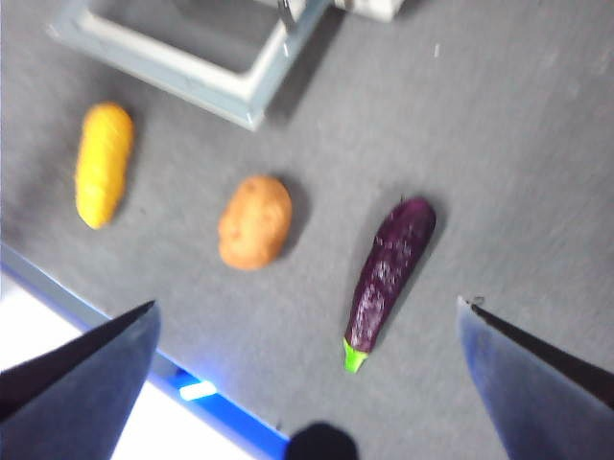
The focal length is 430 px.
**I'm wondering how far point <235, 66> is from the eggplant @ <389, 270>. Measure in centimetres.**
around 28.0 centimetres

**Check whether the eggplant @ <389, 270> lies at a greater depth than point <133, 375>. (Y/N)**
Y

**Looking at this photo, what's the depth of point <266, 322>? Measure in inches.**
around 16.7 inches

